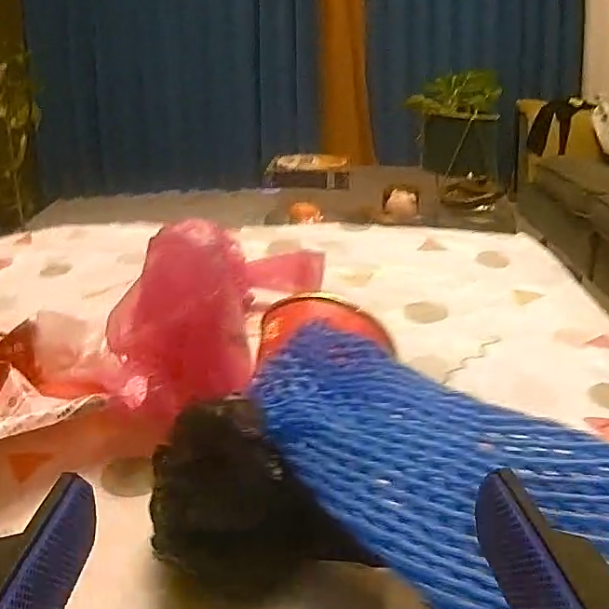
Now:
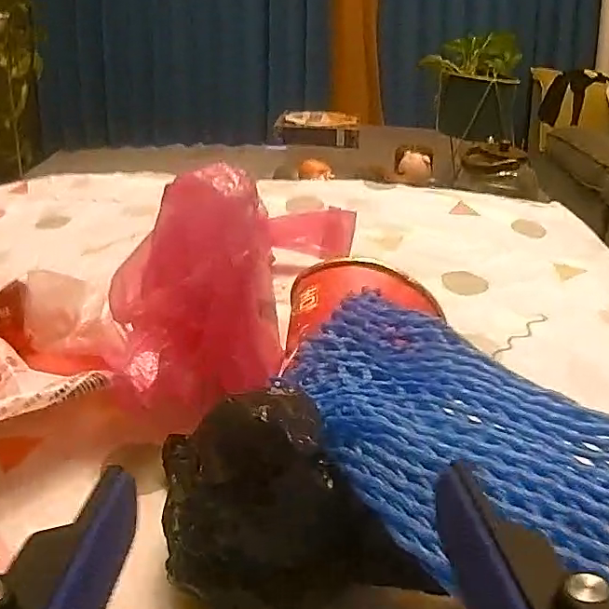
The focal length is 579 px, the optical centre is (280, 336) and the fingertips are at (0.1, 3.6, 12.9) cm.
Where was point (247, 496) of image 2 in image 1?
[210, 480]
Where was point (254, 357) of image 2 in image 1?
[226, 379]
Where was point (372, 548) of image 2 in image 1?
[317, 527]
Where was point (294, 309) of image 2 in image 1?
[262, 339]
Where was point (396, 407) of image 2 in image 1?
[333, 410]
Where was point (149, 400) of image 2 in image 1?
[140, 417]
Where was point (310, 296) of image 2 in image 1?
[274, 327]
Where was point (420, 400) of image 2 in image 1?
[352, 404]
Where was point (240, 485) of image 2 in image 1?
[205, 471]
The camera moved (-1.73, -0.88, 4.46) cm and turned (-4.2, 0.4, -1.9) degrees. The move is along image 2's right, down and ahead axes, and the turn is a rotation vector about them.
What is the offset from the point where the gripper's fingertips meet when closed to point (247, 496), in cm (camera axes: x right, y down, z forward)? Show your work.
In image 1: (210, 480)
Lens distortion: small
Without the rotation = (210, 480) rotated by (4.2, -0.4, 1.9) degrees = (203, 433)
Parallax in y = 433 - 496 = -63 px
Pixels from centre = 433 - 336 = 97 px
Depth = (focal length * move down - pixels from centre * move ahead) / parallax = (579 * (-0.88) - 97 * 4.46) / (-63) = (-509.52 - 432.62) / (-63) = -942.14 / (-63) = 15.0 cm
Right of the camera ≈ -0.9 cm
Down from the camera ≈ 4.3 cm
From the fingertips = (right, down, depth) - fingertips = (-0.9, 4.3, 15.0) - (0.1, 3.6, 12.9) = (-1.0, 0.7, 2.1) cm
Between the fingers? no
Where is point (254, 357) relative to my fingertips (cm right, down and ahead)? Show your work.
In image 1: (226, 379)
Lens distortion: small
Without the rotation = (226, 379) rotated by (4.2, -0.4, 1.9) degrees = (221, 335)
Parallax in x = 221 - 254 = -33 px
Pixels from centre = 221 - 280 = -59 px
Depth = (focal length * move right - pixels from centre * move ahead) / parallax = (579 * (-1.73) - (-59) * 4.46) / (-33) = (-1001.67 - (-263.14)) / (-33) = -738.53 / (-33) = 22.4 cm
Right of the camera = (x - centre x) * depth / focal length = (254 - 280) * 22.4 / 579 = -1.0 cm
Down from the camera = (y - centre y) * depth / focal length = (357 - 336) * 22.4 / 579 = 0.8 cm
From the fingertips = (right, down, depth) - fingertips = (-1.0, 0.8, 22.4) - (0.1, 3.6, 12.9) = (-1.1, -2.8, 9.5) cm
Between the fingers? no
